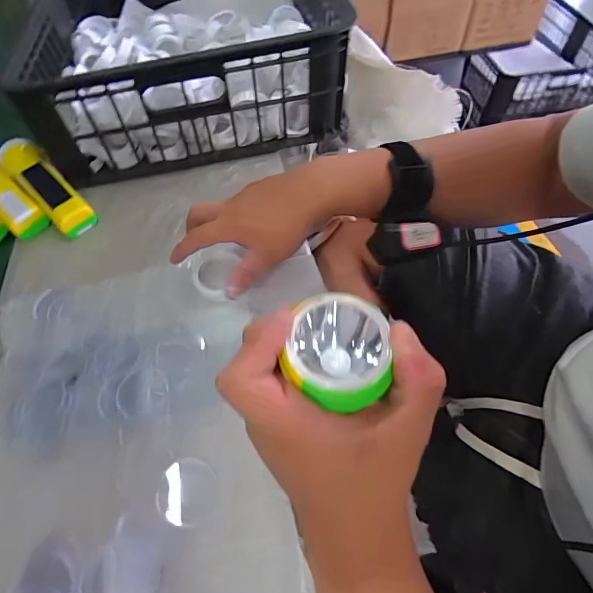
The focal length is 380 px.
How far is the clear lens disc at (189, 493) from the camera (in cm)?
28.1
